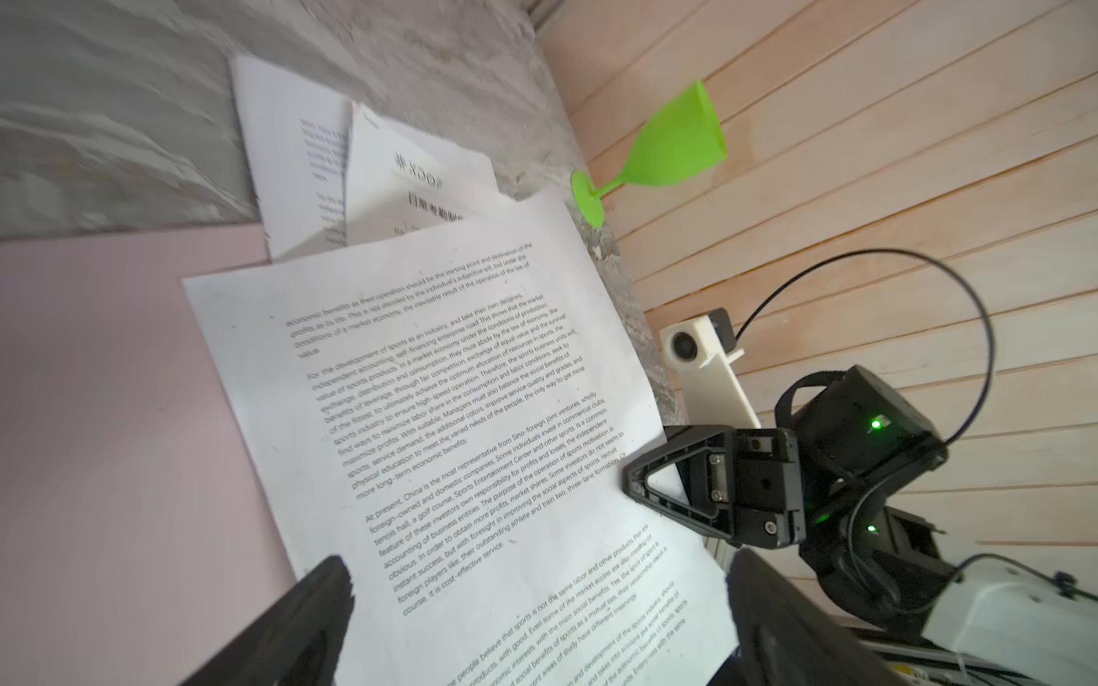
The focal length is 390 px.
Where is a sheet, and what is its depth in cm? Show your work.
Location: (429, 365)
Endpoints: (285, 543), (653, 401)
Span in the image = sqrt((653 - 285)^2 + (543 - 401)^2) = 394 px
Actual span ≈ 21.8 cm
Depth = focal length * actual span / span in the image = 390 * 21.8 / 394 = 21.6 cm
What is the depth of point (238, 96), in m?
0.215
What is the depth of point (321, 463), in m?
0.196
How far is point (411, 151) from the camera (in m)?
0.298
